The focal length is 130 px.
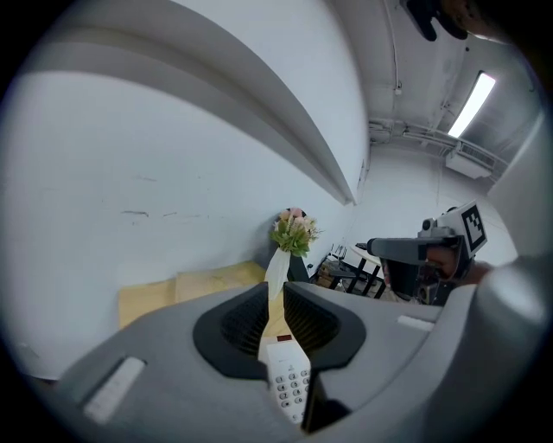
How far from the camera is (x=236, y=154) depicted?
0.471 metres

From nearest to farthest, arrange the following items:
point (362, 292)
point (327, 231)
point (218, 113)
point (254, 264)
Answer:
1. point (218, 113)
2. point (254, 264)
3. point (327, 231)
4. point (362, 292)

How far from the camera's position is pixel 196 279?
15.51 inches

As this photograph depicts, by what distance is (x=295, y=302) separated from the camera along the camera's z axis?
87 mm

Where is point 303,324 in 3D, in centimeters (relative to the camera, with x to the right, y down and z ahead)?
(1.9, 7.5, 7.7)

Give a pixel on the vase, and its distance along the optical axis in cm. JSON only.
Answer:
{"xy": [277, 270], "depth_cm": 42.7}

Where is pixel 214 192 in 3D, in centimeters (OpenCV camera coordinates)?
(-23.0, -10.2, 45.6)

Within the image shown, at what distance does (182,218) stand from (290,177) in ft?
2.063

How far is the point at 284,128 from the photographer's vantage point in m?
0.615

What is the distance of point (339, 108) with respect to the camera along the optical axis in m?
0.711

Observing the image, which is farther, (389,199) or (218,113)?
(389,199)

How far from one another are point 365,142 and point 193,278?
310.2 cm

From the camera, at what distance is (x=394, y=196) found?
2.401 m

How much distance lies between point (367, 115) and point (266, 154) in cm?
273.0

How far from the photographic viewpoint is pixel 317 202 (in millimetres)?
1253

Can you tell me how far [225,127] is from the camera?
39.7cm

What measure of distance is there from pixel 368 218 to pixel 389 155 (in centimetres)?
172.7

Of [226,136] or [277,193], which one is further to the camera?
[277,193]
